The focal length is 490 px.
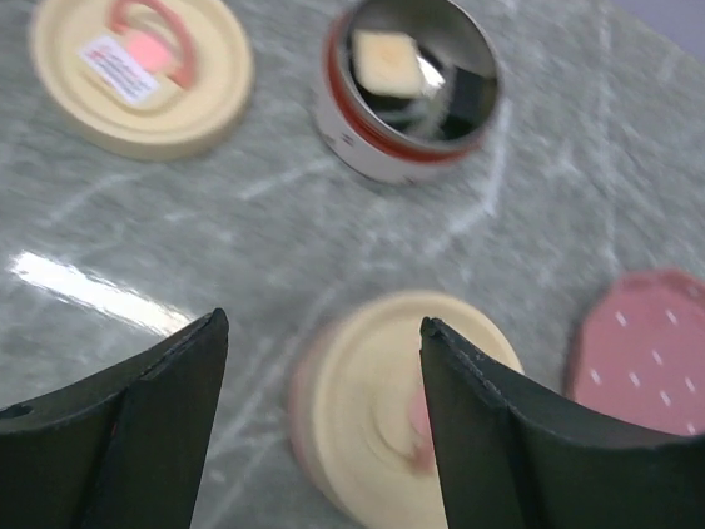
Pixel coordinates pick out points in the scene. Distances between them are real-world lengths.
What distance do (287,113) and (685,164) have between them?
0.363m

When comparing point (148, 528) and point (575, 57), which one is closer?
point (148, 528)

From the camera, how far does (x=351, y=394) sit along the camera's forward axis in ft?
0.708

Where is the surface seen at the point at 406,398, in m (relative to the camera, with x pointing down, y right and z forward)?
(0.061, 0.025, 0.225)

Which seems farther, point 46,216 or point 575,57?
point 575,57

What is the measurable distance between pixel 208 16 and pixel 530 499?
1.034 ft

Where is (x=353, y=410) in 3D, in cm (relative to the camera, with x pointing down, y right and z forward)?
(6.5, 0.1, 21.7)

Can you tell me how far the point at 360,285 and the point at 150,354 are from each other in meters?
0.203

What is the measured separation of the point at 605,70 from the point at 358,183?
0.273 meters

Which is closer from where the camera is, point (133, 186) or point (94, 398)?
point (94, 398)

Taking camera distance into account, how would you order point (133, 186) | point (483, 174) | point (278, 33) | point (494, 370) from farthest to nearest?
point (483, 174) > point (278, 33) > point (133, 186) > point (494, 370)

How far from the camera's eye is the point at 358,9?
0.948 feet

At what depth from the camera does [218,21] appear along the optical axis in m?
0.296

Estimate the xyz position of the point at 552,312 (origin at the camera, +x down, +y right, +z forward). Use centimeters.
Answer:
(3.4, 14.3, 35.1)

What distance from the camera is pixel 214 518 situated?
24.6cm

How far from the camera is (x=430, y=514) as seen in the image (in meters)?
0.222

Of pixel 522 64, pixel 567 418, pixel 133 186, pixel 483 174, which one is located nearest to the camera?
pixel 567 418

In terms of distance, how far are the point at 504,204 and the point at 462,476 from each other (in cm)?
28.9

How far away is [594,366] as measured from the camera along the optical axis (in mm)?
341

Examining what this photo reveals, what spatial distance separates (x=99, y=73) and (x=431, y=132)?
0.622ft

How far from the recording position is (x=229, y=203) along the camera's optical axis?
0.288 m

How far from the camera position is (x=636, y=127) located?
430 mm

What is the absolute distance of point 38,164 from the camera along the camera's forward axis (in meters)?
0.256
